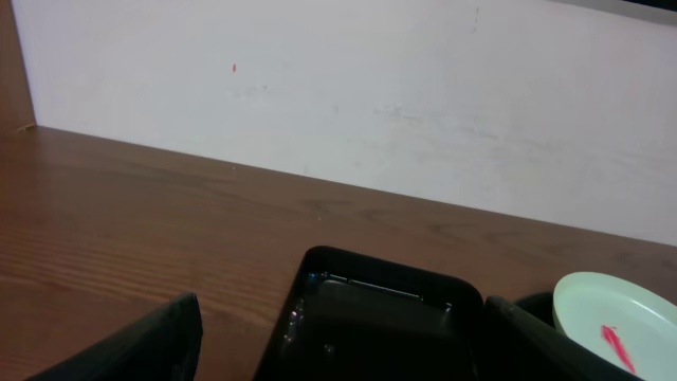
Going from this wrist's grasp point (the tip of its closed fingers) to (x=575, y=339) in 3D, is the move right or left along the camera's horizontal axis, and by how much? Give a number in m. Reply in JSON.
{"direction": "right", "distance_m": 0.244}

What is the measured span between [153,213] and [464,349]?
1.294 ft

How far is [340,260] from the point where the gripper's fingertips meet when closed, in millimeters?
266

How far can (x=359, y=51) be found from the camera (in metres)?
0.497

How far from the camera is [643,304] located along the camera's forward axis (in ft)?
1.313

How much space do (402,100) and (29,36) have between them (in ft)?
1.908

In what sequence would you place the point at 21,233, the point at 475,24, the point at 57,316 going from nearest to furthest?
the point at 57,316, the point at 21,233, the point at 475,24

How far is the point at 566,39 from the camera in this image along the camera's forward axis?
0.476 metres

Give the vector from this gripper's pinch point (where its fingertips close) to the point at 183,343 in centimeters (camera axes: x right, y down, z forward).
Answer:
(-3.8, 0.5, -1.0)

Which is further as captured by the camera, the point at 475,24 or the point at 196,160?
the point at 196,160

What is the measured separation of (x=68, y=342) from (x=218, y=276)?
13.0 centimetres

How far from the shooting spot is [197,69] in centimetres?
52.5

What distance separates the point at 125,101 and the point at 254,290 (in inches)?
16.36

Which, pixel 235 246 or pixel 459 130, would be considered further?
pixel 459 130

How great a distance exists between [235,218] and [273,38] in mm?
264

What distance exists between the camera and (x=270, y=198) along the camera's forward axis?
0.527 m

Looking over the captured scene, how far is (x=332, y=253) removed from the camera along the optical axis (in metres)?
0.360

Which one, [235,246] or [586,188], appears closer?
[235,246]

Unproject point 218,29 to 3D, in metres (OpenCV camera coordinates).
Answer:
(-0.177, -0.235, 0.497)

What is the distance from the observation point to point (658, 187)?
559 mm

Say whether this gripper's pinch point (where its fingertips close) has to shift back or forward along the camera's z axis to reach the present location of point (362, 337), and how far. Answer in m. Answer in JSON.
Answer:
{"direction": "forward", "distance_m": 0.219}

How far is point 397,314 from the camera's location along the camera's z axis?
345 millimetres

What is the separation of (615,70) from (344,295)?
0.501 metres

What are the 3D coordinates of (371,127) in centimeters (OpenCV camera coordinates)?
(5.1, -10.0, 54.7)

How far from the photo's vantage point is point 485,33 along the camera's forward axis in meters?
0.478

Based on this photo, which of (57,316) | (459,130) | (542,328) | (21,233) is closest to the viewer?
(542,328)

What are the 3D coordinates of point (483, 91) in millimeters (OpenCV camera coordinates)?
(217, -148, 514)
